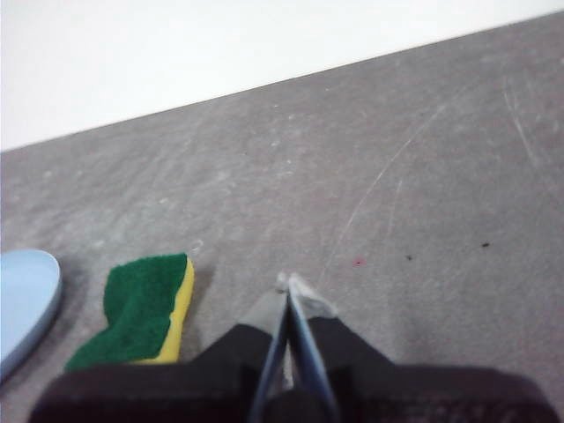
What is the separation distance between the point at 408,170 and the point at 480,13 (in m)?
0.45

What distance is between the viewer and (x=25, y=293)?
377 mm

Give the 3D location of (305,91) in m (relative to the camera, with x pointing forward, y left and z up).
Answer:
(0.669, -0.027, 0.201)

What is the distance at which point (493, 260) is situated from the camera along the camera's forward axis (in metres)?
0.27

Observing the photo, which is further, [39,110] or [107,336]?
[39,110]

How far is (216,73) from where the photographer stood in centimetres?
75.6

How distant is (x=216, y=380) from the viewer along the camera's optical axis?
0.06 m

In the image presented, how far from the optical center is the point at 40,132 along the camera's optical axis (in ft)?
2.80

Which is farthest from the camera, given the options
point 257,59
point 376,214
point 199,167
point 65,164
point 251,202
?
point 257,59

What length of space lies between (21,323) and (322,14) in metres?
0.62

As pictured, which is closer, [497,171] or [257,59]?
[497,171]

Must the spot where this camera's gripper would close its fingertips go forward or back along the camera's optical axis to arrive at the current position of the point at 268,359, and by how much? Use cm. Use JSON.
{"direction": "back", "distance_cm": 4.9}

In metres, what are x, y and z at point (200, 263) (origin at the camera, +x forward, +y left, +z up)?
(0.355, 0.079, -0.048)

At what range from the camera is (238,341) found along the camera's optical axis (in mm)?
87

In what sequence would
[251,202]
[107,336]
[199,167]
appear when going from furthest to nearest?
[199,167], [251,202], [107,336]

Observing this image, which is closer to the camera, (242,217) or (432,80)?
(242,217)

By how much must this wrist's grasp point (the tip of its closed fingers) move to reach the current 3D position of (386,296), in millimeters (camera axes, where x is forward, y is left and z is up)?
(136, -66, -33)

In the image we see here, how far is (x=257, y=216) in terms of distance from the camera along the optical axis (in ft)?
1.29

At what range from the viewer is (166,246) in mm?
394

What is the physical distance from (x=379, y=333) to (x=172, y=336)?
0.13 m

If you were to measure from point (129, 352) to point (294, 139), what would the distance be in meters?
0.34

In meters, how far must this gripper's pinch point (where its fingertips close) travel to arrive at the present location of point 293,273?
0.18

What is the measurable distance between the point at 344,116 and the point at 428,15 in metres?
0.29

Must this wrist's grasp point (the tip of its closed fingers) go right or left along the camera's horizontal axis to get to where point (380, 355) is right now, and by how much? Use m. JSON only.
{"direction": "right", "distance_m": 0.019}

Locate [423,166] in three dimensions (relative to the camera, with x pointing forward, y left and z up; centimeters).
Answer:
(38.5, -13.0, 4.3)

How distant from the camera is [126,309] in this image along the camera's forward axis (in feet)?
0.92

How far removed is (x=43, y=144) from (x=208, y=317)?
739 millimetres
